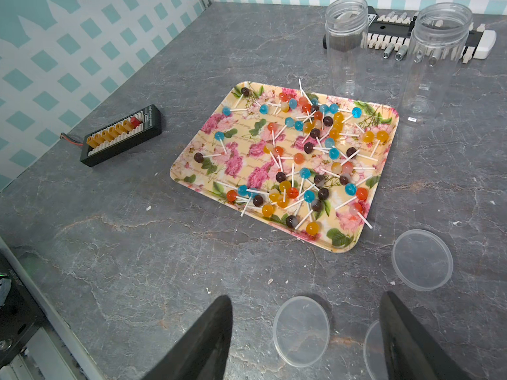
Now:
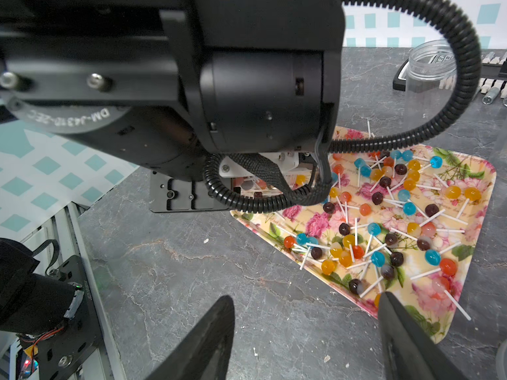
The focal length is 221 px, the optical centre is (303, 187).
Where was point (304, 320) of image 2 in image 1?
[249, 257]
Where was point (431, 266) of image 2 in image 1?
[349, 196]
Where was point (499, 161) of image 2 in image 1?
[404, 108]
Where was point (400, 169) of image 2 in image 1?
[327, 121]
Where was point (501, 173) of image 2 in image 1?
[404, 118]
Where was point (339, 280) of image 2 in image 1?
[278, 219]
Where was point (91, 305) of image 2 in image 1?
[23, 290]
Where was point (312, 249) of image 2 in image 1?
[254, 198]
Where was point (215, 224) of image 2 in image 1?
[156, 191]
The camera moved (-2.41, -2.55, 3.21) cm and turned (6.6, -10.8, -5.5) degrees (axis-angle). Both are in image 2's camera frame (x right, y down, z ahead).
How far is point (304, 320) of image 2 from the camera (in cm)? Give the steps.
Same point in image 1: (249, 257)
Lens distortion: small, but non-square pixels can throw off triangulation
Depth ≈ 23.3 cm
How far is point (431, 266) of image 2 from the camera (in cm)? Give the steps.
Same point in image 1: (349, 196)
Lens distortion: small
With the camera's turn undone = (349, 196) rotated by (-6.6, 10.8, 5.5) degrees = (393, 230)
Shift in x = 393 − 431 = -38 px
Pixels from centre = 393 − 303 = 90 px
Depth = (focal length × move right − pixels from centre × move ahead) / shift = (221 × (-2.41) − 90 × 3.21) / (-38) = (-532.61 − 288.9) / (-38) = -821.51 / (-38) = 21.6 cm
